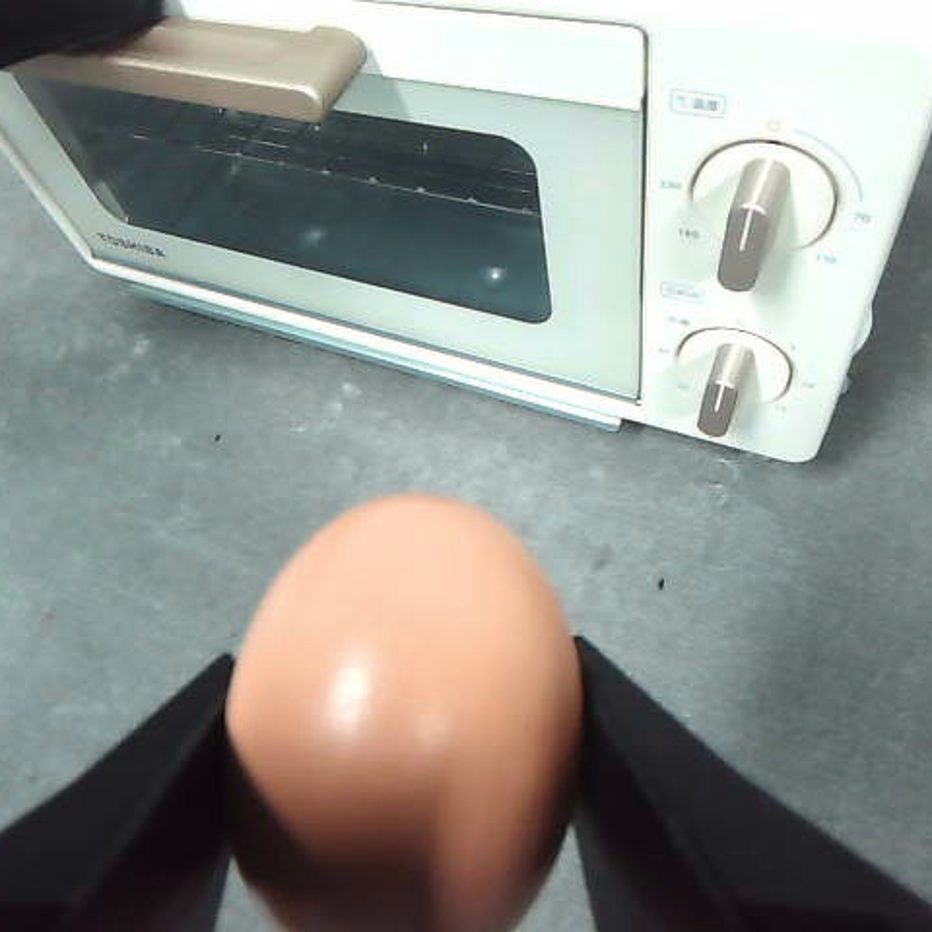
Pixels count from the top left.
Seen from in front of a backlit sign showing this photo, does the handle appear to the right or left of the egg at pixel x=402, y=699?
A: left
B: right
A
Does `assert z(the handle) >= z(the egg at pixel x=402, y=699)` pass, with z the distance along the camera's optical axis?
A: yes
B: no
A
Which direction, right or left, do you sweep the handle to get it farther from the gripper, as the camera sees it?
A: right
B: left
B
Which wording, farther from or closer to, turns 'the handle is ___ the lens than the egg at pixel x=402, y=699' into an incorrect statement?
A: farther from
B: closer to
B
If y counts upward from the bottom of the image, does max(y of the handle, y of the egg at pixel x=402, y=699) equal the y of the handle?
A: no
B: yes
B
